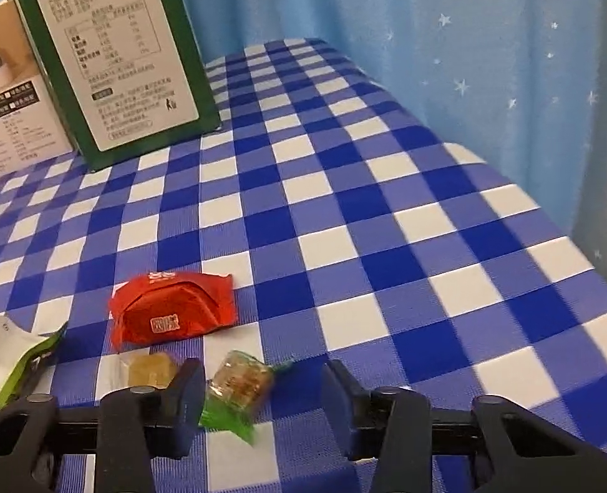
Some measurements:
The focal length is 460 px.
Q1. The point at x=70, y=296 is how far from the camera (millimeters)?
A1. roughly 254 mm

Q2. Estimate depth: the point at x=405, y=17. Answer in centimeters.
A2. roughly 61 cm

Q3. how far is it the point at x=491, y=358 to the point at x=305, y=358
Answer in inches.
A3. roughly 3 in

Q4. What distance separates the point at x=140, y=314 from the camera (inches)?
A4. roughly 8 in

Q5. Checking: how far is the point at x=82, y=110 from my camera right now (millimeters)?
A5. roughly 346 mm

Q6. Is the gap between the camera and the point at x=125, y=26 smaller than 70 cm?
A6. yes

